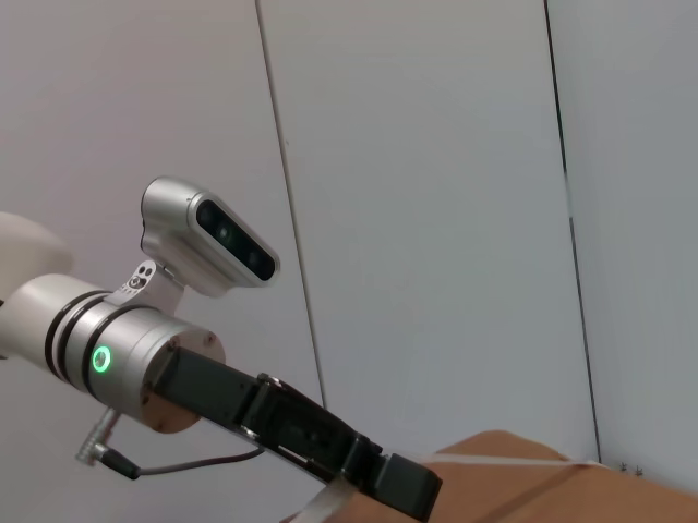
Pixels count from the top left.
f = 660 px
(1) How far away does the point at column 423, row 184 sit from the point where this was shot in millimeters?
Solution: Along the camera's viewing axis, the point at column 423, row 184 is 847 millimeters out.
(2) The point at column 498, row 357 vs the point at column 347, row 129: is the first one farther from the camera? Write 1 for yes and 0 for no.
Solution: 1
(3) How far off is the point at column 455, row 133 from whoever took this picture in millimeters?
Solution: The camera sees the point at column 455, row 133 at a depth of 861 millimeters.
